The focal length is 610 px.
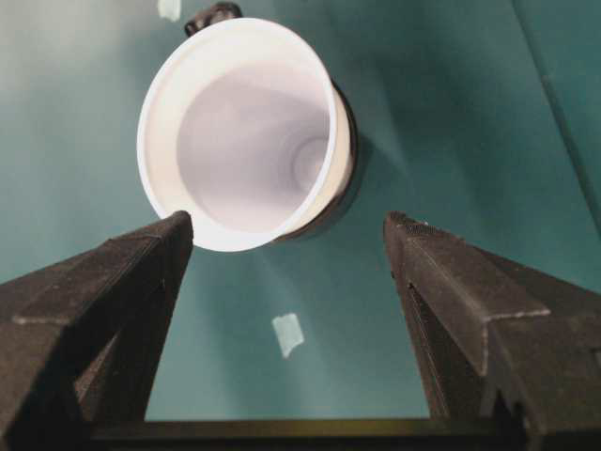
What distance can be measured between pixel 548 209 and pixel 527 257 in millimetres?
24

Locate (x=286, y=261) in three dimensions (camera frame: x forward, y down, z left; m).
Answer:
(0.295, 0.013, 0.005)

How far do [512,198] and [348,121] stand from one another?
101 mm

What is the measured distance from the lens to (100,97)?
0.309 metres

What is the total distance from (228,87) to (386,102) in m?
0.084

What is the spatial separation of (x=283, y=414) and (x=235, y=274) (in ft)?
0.234

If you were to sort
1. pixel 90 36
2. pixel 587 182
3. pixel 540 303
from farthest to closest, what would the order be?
pixel 90 36
pixel 587 182
pixel 540 303

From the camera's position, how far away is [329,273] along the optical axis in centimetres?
29.2

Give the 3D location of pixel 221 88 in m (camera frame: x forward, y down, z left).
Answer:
(0.240, -0.057, 0.030)

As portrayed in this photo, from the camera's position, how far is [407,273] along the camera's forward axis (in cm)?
13.2

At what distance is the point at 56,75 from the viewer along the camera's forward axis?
0.313 meters

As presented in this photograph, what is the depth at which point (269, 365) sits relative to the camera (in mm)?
296

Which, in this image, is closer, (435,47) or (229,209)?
(229,209)

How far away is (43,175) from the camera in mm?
313

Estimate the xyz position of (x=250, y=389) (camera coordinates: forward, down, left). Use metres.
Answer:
(0.297, 0.075, 0.023)

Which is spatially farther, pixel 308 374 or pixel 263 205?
pixel 308 374

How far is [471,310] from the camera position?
0.297 ft

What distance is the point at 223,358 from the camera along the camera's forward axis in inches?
11.77

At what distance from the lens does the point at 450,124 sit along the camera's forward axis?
0.935 ft

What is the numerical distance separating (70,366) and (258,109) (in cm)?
18.9

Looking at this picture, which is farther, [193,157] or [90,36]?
[90,36]

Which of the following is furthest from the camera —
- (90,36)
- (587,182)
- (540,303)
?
(90,36)

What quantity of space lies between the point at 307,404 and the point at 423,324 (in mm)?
177
